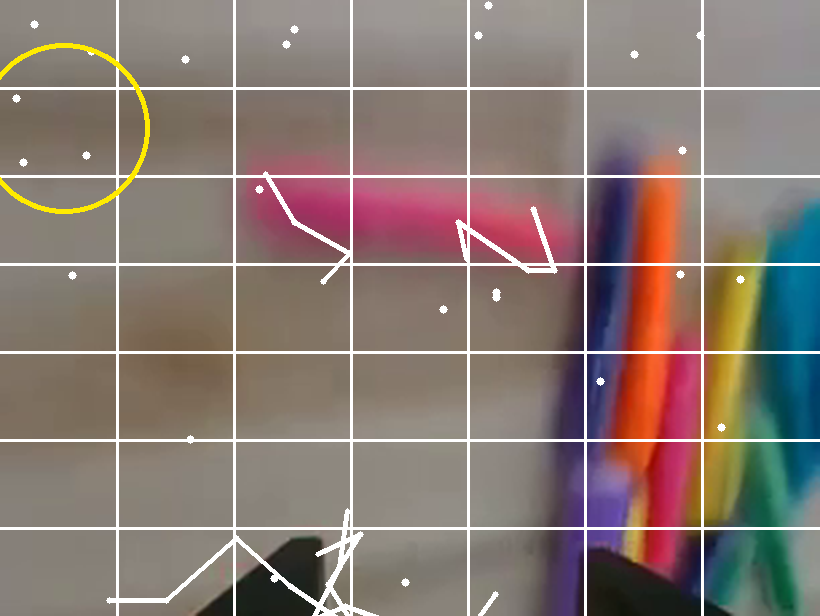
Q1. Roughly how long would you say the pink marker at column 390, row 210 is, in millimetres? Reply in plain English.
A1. around 85 mm

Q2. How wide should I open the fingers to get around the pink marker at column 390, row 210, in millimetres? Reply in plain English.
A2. I'd put it at 18 mm.

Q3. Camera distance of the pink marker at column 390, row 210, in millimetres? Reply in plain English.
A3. 205 mm from the camera.

